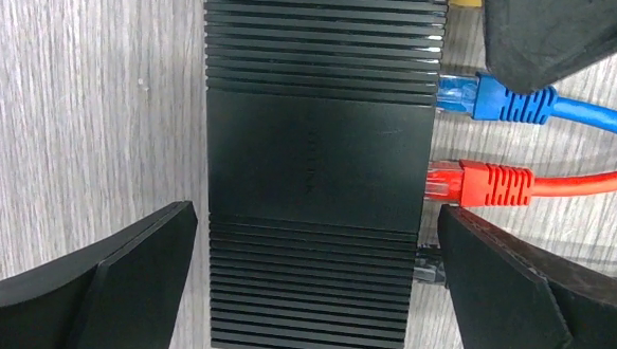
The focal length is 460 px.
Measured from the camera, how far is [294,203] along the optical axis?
13.8cm

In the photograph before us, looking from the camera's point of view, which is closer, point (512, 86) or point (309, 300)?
point (512, 86)

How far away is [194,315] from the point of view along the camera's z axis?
0.623 ft

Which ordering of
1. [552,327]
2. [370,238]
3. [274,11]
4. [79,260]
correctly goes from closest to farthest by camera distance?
[552,327] → [79,260] → [274,11] → [370,238]

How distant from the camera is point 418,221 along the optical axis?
13.5cm

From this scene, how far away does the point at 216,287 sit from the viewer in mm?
151

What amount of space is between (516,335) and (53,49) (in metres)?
0.165

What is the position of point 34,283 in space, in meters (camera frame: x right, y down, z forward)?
(-0.048, 0.019, 0.083)

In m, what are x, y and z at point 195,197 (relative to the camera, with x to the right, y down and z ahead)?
(-0.042, 0.008, 0.171)

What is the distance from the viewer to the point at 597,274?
0.276 ft

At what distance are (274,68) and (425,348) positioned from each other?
0.125 m

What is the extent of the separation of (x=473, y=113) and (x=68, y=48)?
0.447 feet

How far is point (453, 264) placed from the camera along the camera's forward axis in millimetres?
132

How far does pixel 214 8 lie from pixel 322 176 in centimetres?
5.5

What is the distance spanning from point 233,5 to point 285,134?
0.037m

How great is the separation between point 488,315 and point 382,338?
53 mm

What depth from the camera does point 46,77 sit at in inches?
6.40

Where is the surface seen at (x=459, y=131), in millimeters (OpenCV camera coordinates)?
(50, -14, 150)

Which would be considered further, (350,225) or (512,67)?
(350,225)

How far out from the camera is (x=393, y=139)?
0.128 metres

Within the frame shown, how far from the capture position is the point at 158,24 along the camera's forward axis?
0.496 feet

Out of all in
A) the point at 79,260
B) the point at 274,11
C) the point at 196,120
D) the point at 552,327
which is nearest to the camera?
the point at 552,327

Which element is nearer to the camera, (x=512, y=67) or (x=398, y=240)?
(x=512, y=67)
